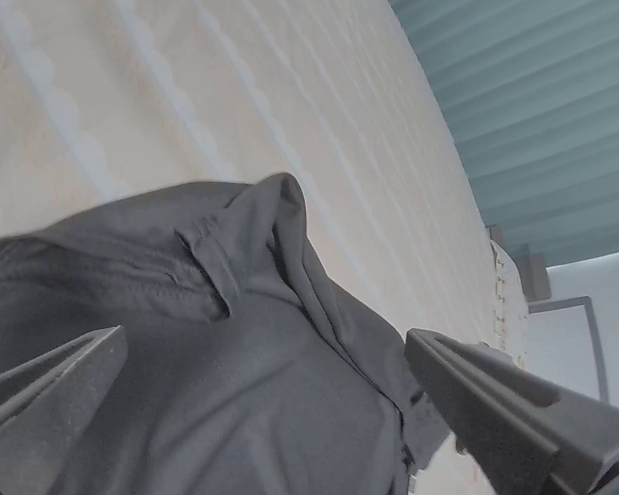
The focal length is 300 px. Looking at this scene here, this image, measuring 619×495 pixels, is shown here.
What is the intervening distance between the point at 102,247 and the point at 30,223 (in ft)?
0.117

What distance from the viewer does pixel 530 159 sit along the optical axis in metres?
1.297

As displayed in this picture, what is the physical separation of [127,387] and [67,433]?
7.6 centimetres

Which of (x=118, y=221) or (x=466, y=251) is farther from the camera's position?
(x=466, y=251)

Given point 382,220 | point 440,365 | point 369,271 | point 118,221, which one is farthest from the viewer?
point 382,220

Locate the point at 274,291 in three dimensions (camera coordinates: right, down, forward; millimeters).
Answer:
(-24, 31, 212)

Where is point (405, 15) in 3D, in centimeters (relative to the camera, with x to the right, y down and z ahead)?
(47.4, -100.9, 110.4)

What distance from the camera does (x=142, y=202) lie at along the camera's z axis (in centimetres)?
14.2

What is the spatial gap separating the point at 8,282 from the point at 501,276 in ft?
4.865

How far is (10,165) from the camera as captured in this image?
0.301 ft

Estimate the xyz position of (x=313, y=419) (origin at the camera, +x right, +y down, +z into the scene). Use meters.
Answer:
(0.006, 0.135, 0.230)

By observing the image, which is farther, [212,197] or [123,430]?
[212,197]

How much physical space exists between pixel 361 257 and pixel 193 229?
0.198m

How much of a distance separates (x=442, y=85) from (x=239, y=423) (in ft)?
5.009

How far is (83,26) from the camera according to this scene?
114 millimetres

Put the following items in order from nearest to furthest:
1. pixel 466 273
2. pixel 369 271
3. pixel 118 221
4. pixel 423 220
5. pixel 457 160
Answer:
1. pixel 118 221
2. pixel 369 271
3. pixel 423 220
4. pixel 466 273
5. pixel 457 160

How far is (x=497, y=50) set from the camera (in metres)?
1.055

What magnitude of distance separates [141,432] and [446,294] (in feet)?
1.872

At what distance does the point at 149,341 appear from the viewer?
13.9 centimetres

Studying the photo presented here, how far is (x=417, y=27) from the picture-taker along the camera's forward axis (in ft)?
3.684

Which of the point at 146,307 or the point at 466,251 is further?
the point at 466,251

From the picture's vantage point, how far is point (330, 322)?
26.0cm

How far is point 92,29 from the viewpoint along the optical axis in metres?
0.119
